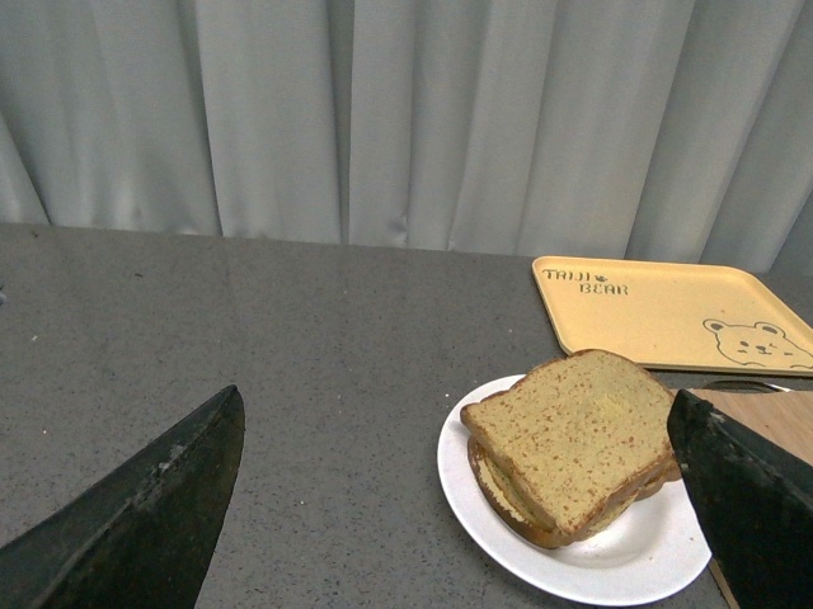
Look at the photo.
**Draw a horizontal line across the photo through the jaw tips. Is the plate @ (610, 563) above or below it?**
below

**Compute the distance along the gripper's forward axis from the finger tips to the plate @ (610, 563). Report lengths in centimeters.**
12.7

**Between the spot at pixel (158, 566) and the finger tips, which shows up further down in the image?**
the spot at pixel (158, 566)

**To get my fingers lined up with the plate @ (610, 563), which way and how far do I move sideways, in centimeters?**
12.6 right

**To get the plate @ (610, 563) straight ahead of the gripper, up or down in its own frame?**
down

